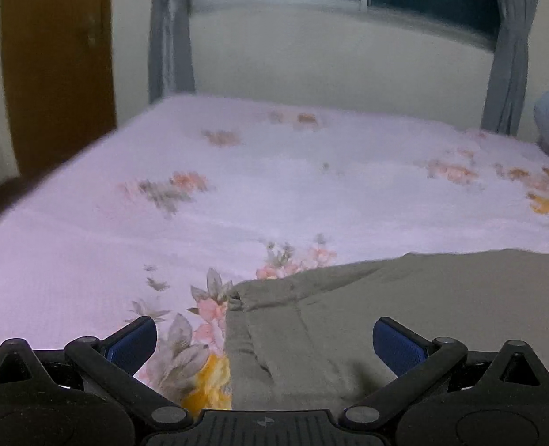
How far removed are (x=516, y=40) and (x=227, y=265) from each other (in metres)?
1.784

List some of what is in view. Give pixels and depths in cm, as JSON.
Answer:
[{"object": "bed", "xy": [266, 200], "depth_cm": 42.6}, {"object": "pants", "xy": [447, 297], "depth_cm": 25.2}]

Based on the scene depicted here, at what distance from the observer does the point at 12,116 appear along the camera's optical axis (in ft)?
4.577

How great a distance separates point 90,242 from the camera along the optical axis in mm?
318

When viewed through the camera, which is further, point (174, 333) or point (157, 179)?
point (157, 179)

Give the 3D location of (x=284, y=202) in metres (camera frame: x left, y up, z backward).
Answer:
(-0.013, 0.026, -0.425)

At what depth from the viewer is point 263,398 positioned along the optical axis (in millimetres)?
175

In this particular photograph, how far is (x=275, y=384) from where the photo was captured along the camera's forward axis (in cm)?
18.3

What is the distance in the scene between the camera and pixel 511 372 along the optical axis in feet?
0.235

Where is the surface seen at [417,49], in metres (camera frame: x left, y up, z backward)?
(-0.680, 0.831, -1.309)

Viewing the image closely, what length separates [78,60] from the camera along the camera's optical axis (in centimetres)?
128.1

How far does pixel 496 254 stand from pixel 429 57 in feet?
4.593

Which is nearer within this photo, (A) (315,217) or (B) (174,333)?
(B) (174,333)

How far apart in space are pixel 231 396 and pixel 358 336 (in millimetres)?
98

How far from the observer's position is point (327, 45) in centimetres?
132.4

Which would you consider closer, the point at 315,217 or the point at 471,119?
the point at 315,217

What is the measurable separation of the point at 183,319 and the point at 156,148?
41.7 centimetres

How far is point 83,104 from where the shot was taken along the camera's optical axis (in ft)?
4.577
